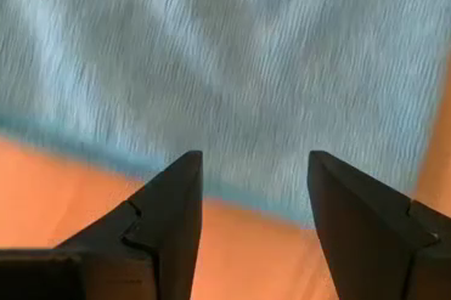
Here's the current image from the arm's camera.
The blue towel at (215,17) — how much sideways and how much up or down to line up? Tell me briefly.
14 millimetres left and 35 millimetres up, roughly.
Given the gripper's current pointing direction, how far ahead of the fingertips is the blue towel? Tell me briefly.
53 millimetres in the pointing direction.
